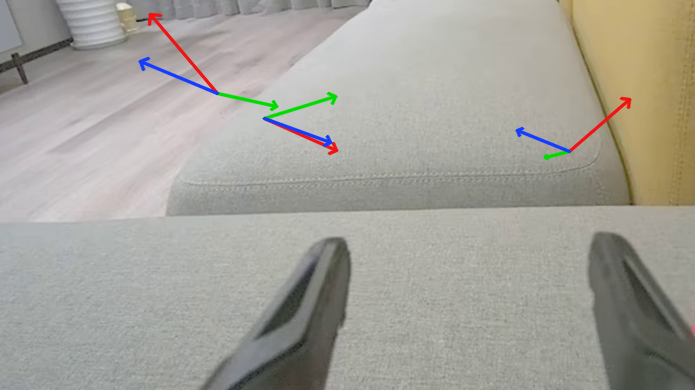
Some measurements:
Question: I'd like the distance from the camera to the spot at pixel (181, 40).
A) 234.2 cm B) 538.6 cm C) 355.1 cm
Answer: C

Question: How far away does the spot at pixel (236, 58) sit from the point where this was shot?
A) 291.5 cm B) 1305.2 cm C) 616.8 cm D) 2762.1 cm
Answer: A

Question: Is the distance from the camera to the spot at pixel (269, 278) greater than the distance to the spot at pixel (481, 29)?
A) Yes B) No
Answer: B

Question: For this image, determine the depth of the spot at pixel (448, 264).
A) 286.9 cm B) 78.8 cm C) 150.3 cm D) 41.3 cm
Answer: D

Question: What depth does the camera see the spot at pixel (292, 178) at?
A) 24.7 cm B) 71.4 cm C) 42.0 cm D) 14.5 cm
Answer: B

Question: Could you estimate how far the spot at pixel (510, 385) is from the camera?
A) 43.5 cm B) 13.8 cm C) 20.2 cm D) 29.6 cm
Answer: D

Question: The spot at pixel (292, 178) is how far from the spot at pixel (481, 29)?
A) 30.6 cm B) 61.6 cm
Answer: B

